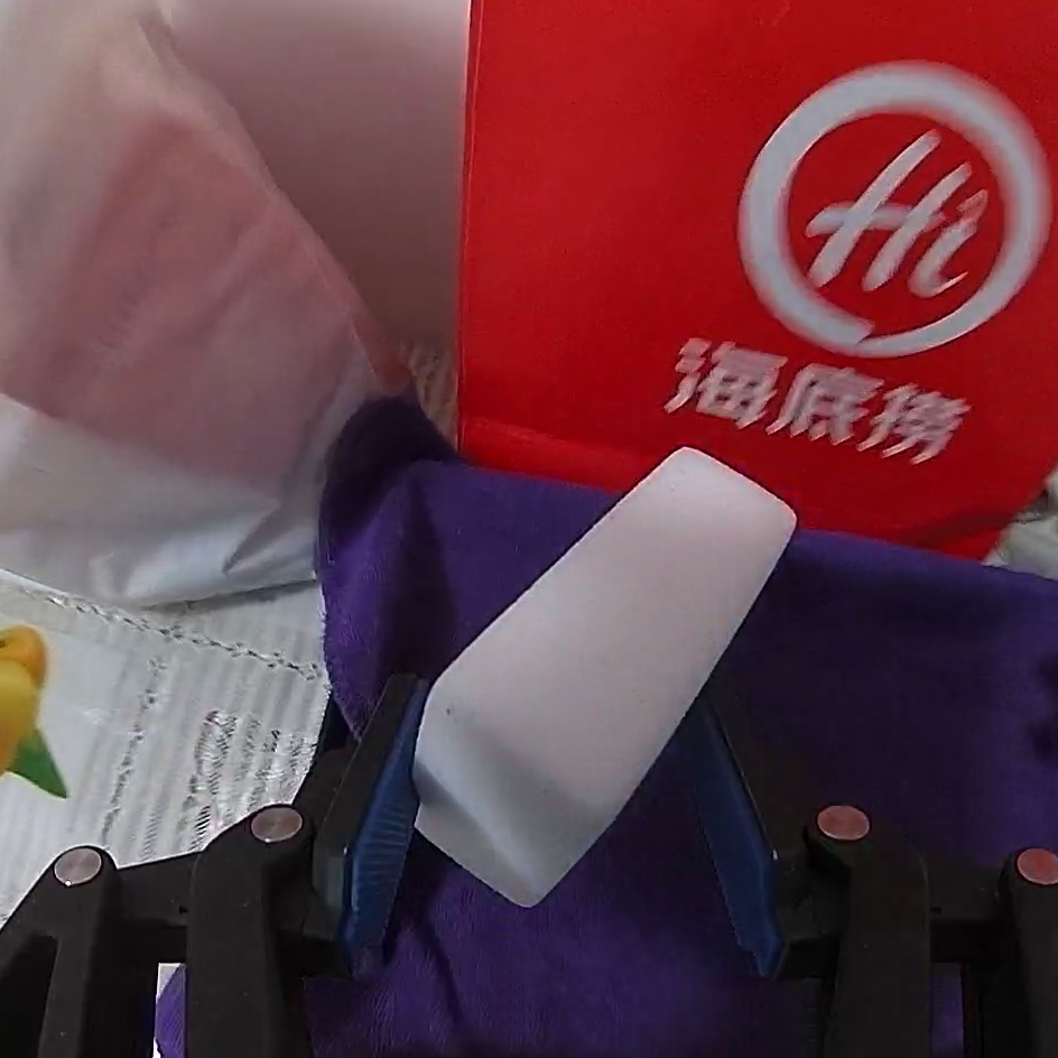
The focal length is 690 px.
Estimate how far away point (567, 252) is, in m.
0.173
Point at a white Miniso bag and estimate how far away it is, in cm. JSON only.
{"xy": [48, 303], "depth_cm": 10.6}
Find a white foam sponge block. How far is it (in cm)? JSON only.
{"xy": [546, 722], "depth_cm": 9.7}
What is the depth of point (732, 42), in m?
0.123
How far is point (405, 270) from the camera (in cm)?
28.6
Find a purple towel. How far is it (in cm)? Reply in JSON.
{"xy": [602, 1026], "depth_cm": 15.8}
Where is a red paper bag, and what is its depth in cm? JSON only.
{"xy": [857, 130], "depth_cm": 13.3}
